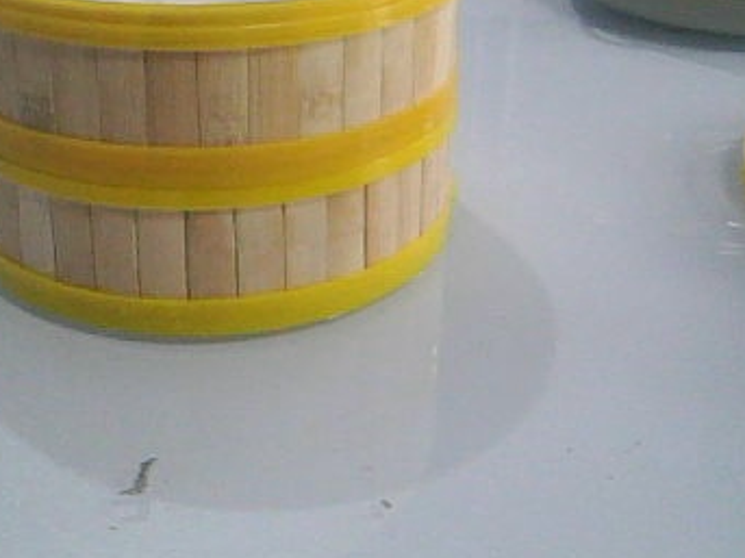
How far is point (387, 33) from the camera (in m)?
0.384
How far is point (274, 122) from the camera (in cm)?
37.5
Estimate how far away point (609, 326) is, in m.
0.413
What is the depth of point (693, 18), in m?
0.678
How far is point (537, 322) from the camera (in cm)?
41.5
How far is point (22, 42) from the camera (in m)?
0.376
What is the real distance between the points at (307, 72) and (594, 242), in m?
0.177
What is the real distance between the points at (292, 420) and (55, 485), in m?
0.081
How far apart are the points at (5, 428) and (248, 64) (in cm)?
14.8
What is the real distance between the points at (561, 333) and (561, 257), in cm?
5.8
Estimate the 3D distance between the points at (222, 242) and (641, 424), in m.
0.157
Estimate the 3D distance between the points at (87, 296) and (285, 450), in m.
0.099
